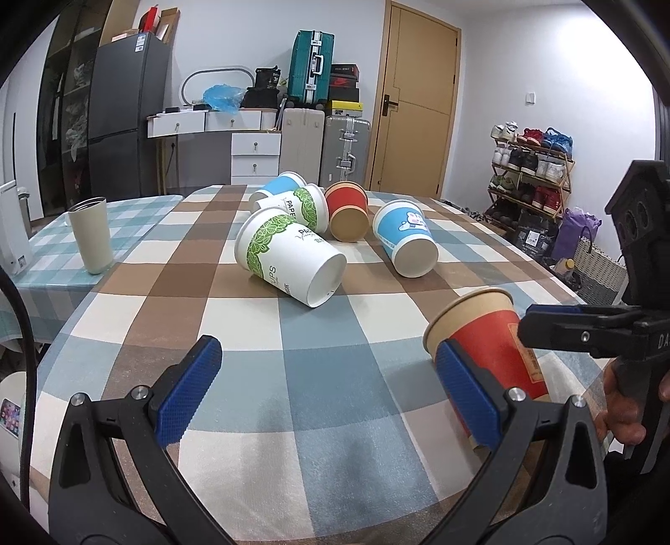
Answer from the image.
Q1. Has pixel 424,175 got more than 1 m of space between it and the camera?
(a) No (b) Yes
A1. b

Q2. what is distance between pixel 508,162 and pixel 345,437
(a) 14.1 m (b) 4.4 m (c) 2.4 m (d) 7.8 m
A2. c

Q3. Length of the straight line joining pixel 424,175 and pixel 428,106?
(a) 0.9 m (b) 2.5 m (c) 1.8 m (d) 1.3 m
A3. a

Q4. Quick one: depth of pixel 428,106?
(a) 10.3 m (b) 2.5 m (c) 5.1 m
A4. b

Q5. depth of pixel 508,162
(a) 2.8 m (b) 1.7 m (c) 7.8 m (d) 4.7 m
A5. b

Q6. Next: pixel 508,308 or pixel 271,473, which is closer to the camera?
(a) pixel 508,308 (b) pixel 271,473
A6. b

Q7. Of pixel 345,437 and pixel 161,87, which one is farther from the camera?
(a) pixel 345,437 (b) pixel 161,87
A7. b

